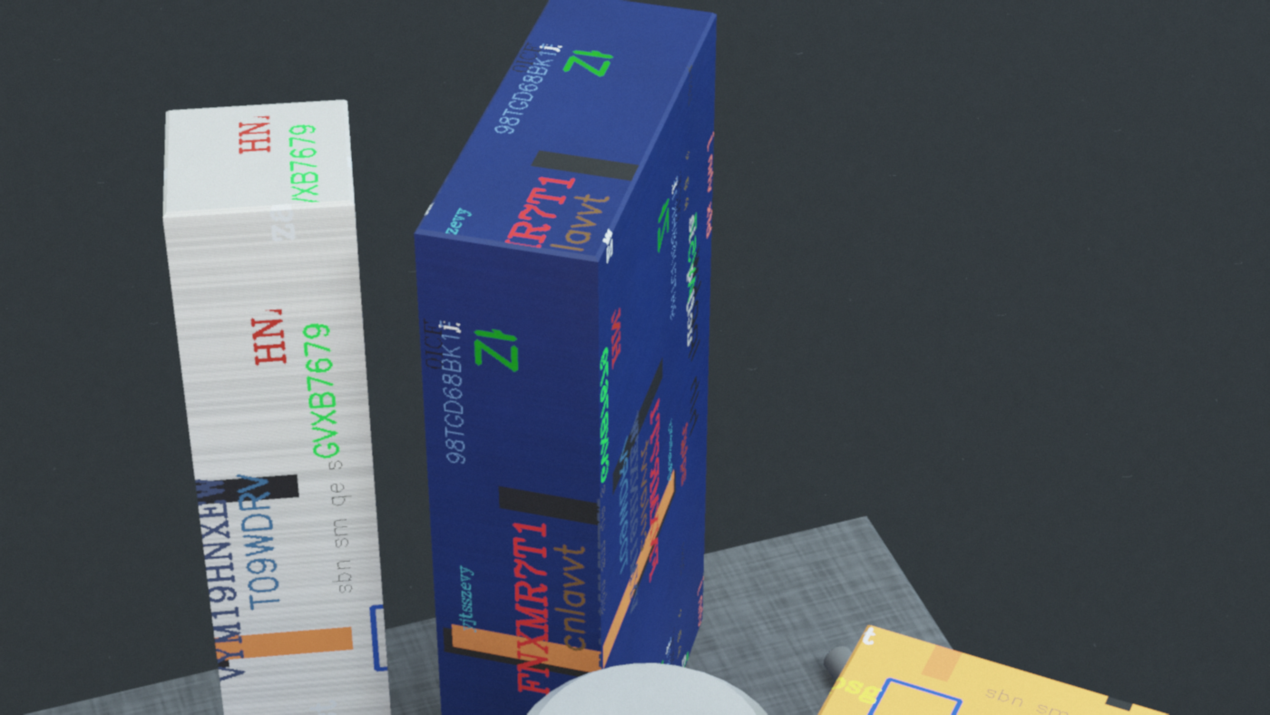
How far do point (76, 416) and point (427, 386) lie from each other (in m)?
1.750

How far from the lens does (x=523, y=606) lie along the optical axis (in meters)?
0.617

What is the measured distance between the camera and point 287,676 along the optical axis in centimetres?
64.4

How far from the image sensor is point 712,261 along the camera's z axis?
246.3 cm

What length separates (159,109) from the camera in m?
2.664

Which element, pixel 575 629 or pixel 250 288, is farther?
pixel 575 629

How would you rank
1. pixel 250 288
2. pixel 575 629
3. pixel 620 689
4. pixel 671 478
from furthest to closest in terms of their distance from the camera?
pixel 671 478, pixel 575 629, pixel 250 288, pixel 620 689

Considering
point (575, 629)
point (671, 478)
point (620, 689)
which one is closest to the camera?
point (620, 689)

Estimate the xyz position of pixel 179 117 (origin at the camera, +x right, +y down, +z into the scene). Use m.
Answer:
(-0.098, -0.052, 0.592)

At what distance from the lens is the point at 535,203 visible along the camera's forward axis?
56.9cm

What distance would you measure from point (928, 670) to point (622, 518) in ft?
0.469

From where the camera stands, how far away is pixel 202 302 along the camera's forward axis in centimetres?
57.7

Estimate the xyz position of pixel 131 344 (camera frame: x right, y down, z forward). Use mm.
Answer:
(-432, -11, 2364)

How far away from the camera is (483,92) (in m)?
2.691

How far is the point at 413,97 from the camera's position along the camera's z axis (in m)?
2.682

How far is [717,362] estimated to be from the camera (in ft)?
7.694

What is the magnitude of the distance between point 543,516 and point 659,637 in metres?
0.099

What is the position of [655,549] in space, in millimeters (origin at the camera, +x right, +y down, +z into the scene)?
(5, 46, 663)

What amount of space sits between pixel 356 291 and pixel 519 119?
0.053 metres

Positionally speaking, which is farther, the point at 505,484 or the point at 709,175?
the point at 709,175

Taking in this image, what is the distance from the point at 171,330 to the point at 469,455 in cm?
182.3

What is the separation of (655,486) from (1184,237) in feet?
6.281
